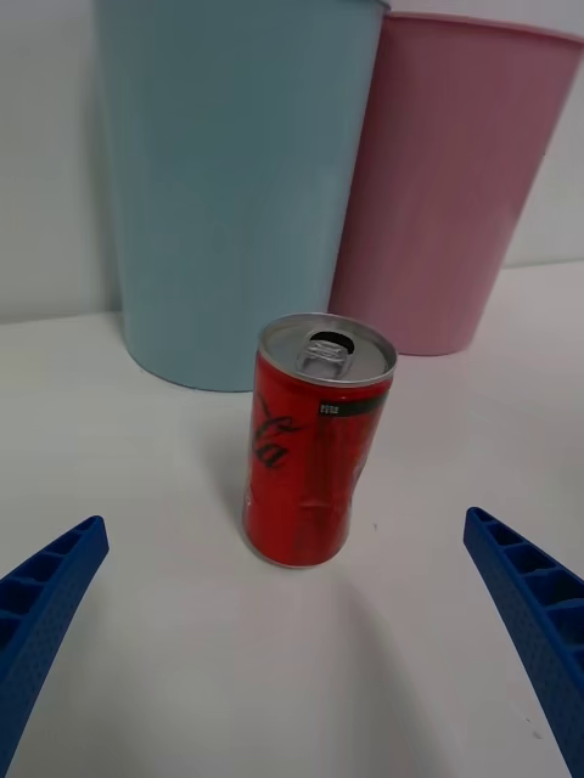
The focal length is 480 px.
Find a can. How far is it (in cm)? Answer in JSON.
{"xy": [314, 439], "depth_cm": 16.7}
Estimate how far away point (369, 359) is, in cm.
17.1
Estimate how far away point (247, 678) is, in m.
0.17
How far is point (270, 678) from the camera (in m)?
0.17
